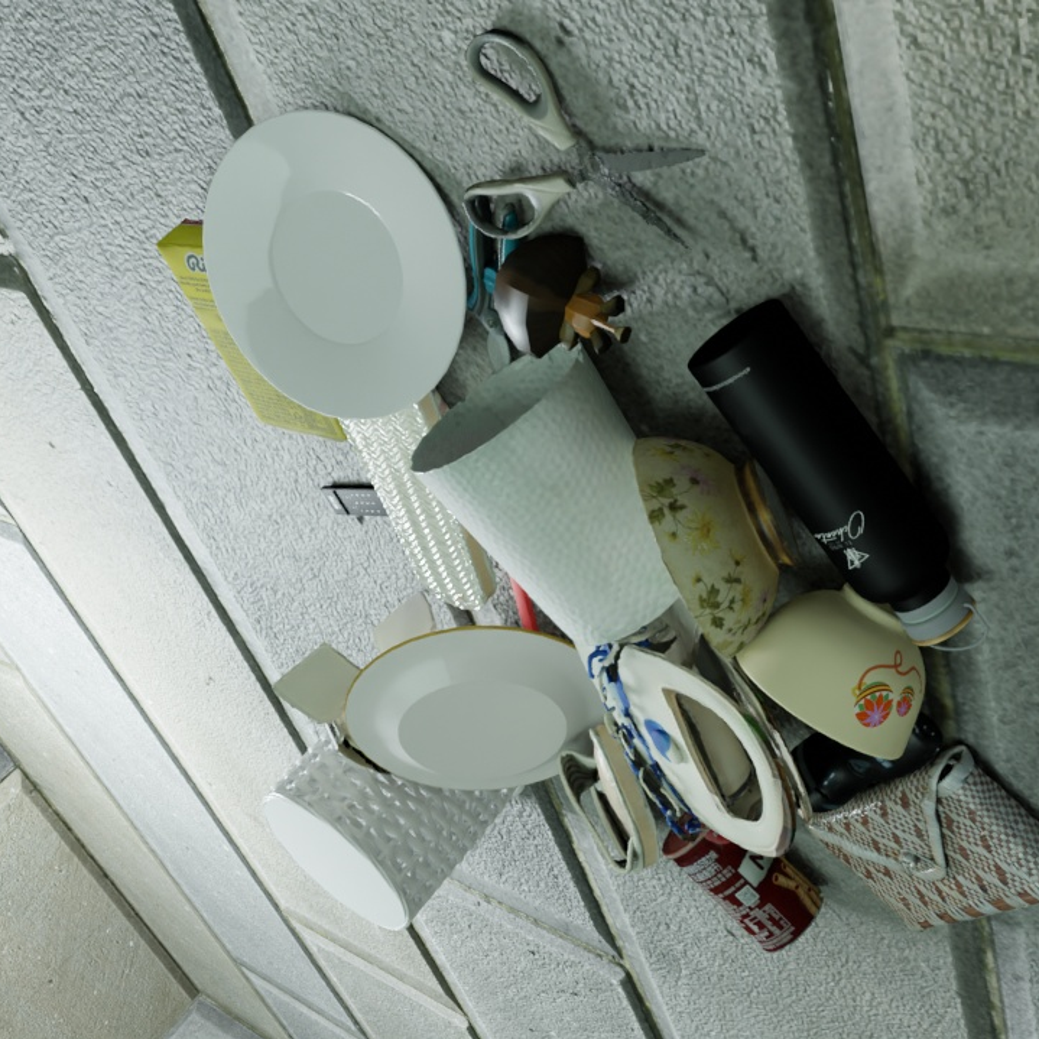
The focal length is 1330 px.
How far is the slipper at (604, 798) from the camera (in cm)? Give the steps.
Edge pixels: (580, 741), (649, 867)
Real span parallel to the image plane ≈ 11.8 cm
Span in pixels = √((649 − 580)² + (867 − 741)²) = 144 px
Depth = focal length × real span / span in pixels = 1330 × 11.8 / 144 = 109.0 cm
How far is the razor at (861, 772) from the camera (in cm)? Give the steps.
Edge pixels: (800, 779), (939, 726)
Real span parallel to the image plane ≈ 10.1 cm
Span in pixels = √((939 − 800)² + (779 − 726)²) = 149 px
Depth = focal length × real span / span in pixels = 1330 × 10.1 / 149 = 90.2 cm
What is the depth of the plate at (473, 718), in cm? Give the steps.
Edge pixels: (343, 711), (605, 713)
Real span parallel to the image plane ≈ 21.8 cm
Span in pixels = √((605 − 343)² + (713 − 711)²) = 262 px
Depth = focal length × real span / span in pixels = 1330 × 21.8 / 262 = 110.7 cm
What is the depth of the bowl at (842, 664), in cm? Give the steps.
Edge pixels: (744, 645), (907, 743)
Real span parallel to the image plane ≈ 11.7 cm
Span in pixels = √((907 − 744)² + (743 − 645)²) = 190 px
Depth = focal length × real span / span in pixels = 1330 × 11.7 / 190 = 81.9 cm
